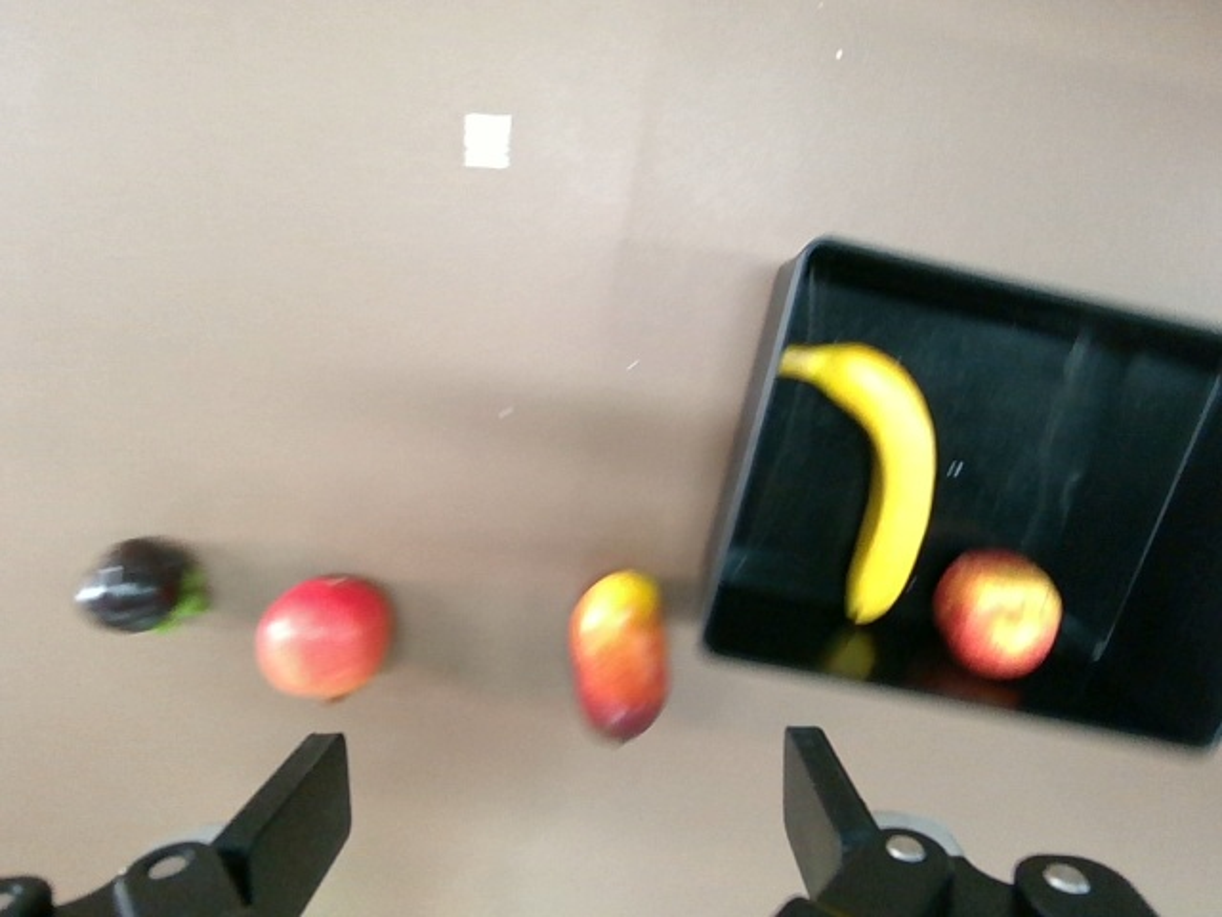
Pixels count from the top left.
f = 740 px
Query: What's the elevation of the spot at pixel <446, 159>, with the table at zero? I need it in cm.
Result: Its height is 0.0 cm.
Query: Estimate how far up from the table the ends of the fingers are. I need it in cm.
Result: The drop is 34.0 cm.
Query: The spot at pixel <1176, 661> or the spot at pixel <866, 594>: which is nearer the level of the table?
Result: It's the spot at pixel <866, 594>.
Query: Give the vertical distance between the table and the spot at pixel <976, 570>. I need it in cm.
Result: Its height is 3.9 cm.
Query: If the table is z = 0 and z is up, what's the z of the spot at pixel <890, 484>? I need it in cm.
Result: It's 4.0 cm up.
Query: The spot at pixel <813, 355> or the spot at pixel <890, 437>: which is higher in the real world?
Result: The spot at pixel <890, 437> is higher.
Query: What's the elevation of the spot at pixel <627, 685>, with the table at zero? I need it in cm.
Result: Its height is 5.7 cm.
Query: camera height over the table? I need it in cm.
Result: It's 48.3 cm up.
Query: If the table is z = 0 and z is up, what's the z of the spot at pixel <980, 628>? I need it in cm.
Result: Its height is 6.1 cm.
